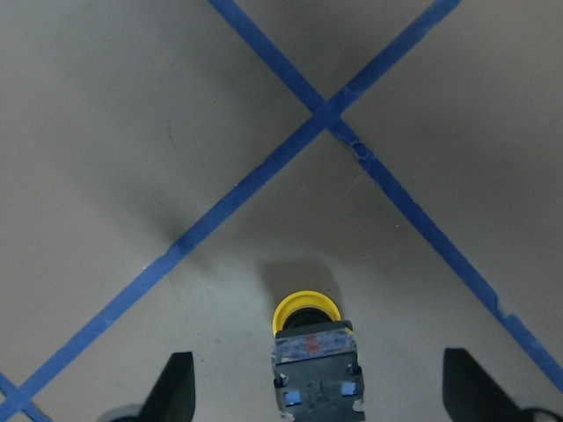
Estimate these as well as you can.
Using depth, how far is the spot at (x=361, y=337) from the spot at (x=475, y=193)?
Answer:
10.4 cm
How far does the spot at (x=315, y=134) lie from the point of view of this shot?
Answer:
22.3 cm
What's the distance from my viewpoint to the spot at (x=84, y=128)?
Answer:
21.9 cm
